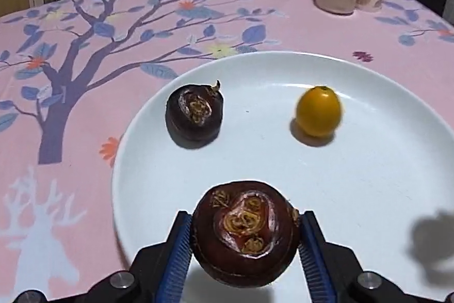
Q1. With the camera turning rightward, would whatever is at the centre of the current view leave the shot later or earlier than the white oval plate at pixel [393, 190]?
A1. earlier

Q2. Pulling the white oval plate at pixel [393, 190] to centre it in the picture: is the leading edge its left or right side?
A2. left

